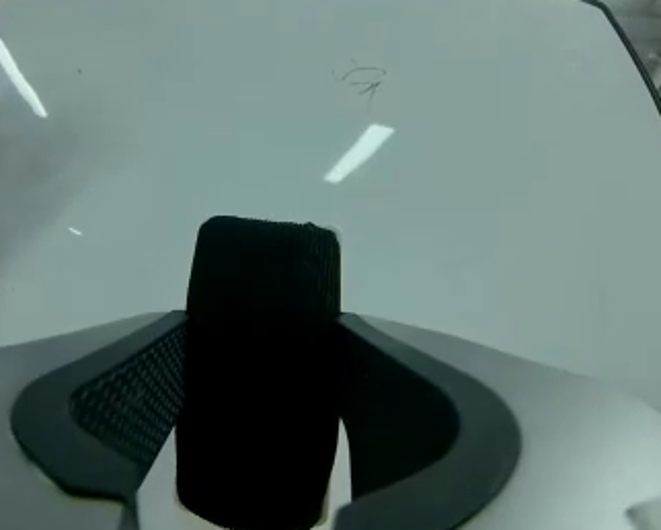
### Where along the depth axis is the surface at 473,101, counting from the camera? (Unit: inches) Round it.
Its depth is about 10 in.

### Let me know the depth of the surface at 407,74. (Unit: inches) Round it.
Its depth is about 10 in.

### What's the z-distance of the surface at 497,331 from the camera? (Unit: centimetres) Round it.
23 cm from the camera.

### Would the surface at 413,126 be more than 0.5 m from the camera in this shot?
no

